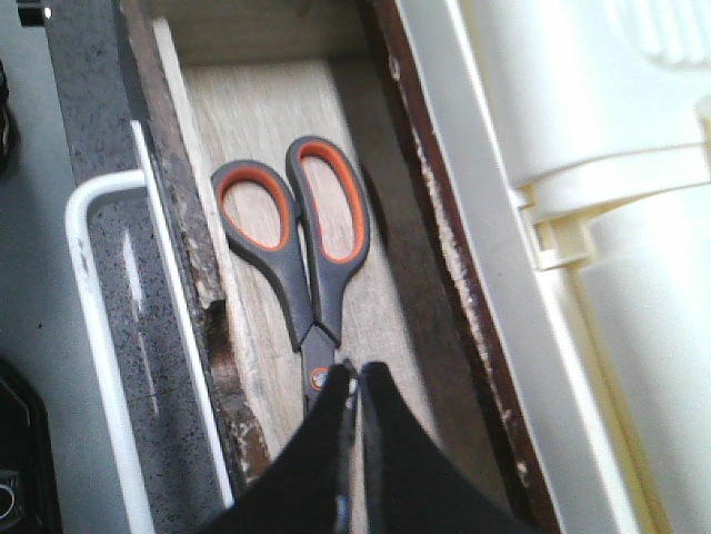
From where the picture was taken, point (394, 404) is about 3.6 inches away.
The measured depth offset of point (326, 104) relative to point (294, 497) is 8.5 inches.
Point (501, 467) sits 7.7 inches from the camera.
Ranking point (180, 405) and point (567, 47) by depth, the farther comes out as point (180, 405).
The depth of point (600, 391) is 6.6 inches.
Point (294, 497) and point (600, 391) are 5.1 inches apart.
